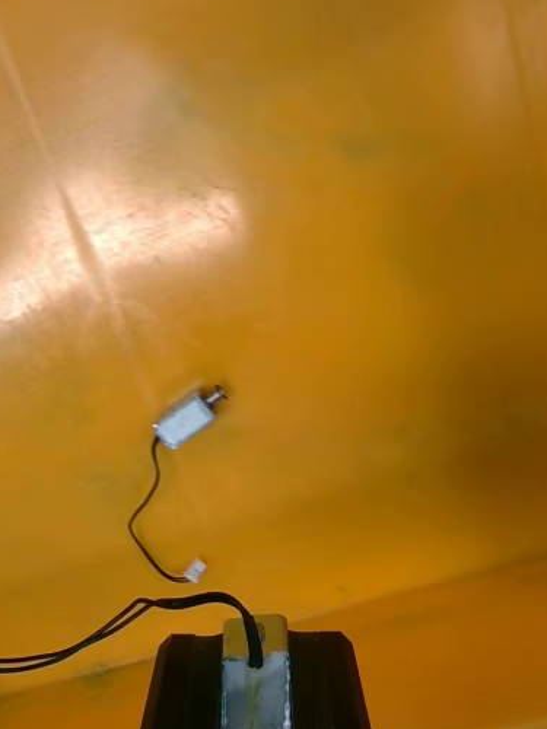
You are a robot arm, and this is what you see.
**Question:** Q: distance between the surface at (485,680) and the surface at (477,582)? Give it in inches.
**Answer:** 1.8 in

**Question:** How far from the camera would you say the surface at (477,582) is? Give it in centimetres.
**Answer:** 22.6 cm

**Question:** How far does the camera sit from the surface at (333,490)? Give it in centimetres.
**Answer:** 22.0 cm

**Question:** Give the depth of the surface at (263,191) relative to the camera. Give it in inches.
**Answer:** 7.5 in

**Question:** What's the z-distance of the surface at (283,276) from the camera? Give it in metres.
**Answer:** 0.198 m

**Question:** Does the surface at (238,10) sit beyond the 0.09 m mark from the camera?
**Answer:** yes

